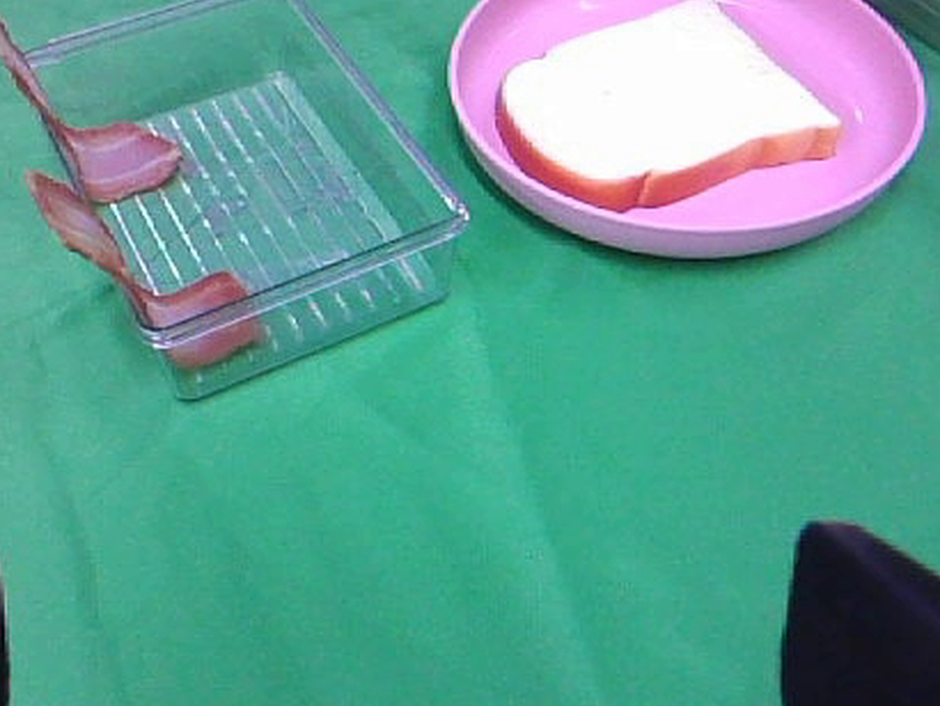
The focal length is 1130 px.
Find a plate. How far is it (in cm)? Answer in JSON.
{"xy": [821, 30], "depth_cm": 55.3}
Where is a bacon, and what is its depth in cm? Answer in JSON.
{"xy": [118, 161], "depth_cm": 52.7}
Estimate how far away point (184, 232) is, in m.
0.501
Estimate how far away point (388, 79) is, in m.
0.568
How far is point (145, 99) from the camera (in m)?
0.551
